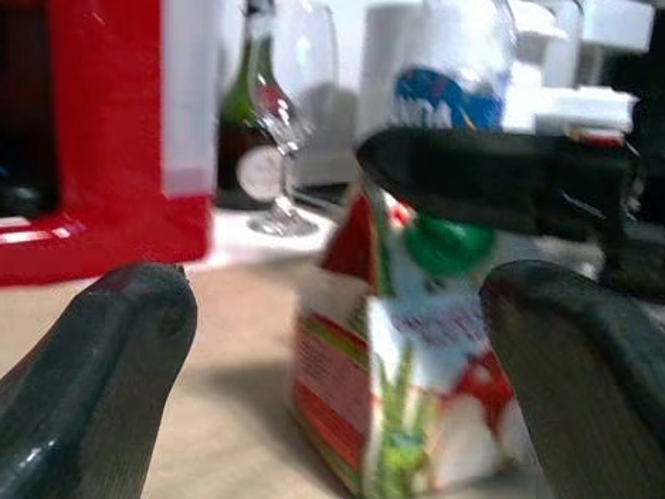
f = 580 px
pixel x=16, y=193 or pixel x=21, y=451 nearer to camera pixel x=21, y=451
Say whether pixel x=133, y=272 sits closer to the lens than pixel x=54, y=224 does. yes
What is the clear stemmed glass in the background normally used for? Drinking wine
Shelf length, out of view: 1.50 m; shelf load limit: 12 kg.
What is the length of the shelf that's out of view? 1.50 m
Relative to the camera, is pixel x=206, y=4 farther off than pixel x=166, y=338? yes
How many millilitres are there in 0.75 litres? 750 millilitres
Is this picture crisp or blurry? It is blurry, with soft edges and smeared lettering.
Estimate the distance from the camera to the dark bottle located at x=253, y=101. [metres] 0.524 m
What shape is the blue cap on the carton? The cap is green, and it's round
